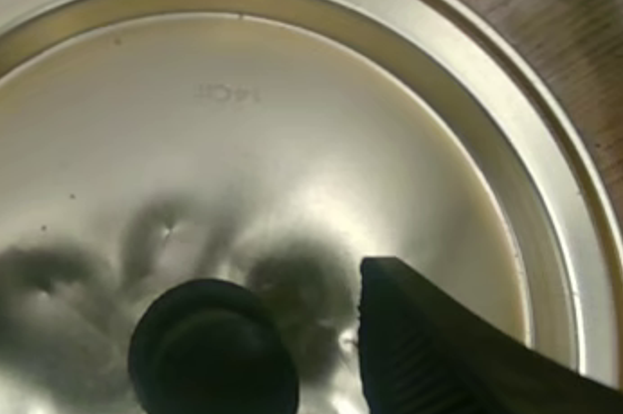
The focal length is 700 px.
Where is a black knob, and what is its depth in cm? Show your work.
Location: (215, 373)
Edges: (143, 410), (282, 340)
Apparent span = sqrt((282 - 143)**2 + (410 - 340)**2) = 156 px
True span ~ 2.4 cm
Depth = focal length * true span / apparent span = 700 * 2.4 / 156 = 10.8 cm
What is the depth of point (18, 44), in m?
0.14
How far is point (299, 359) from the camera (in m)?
0.13
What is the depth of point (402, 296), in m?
0.10
